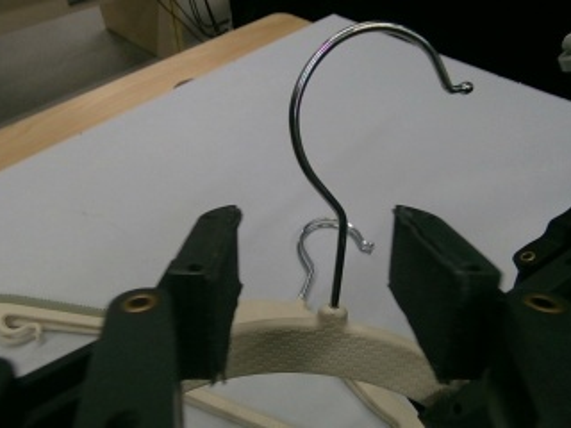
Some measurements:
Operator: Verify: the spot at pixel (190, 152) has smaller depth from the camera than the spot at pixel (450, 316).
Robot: no
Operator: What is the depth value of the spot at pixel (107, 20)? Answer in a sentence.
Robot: In this image, the depth of the spot at pixel (107, 20) is roughly 183.4 cm.
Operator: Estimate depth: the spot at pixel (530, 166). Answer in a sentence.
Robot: The image puts the spot at pixel (530, 166) at a depth of 35.3 cm.
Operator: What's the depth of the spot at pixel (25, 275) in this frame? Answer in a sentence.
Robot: In this image, the depth of the spot at pixel (25, 275) is roughly 25.9 cm.
